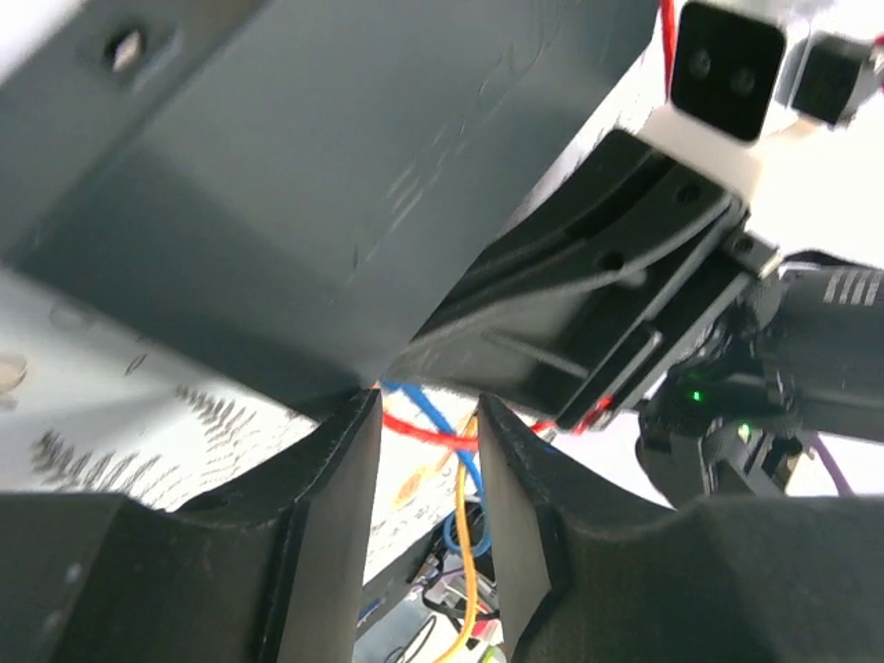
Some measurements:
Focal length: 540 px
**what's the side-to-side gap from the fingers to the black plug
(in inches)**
Right 4.8 inches.

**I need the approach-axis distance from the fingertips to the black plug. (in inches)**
Approximately 3.1 inches.

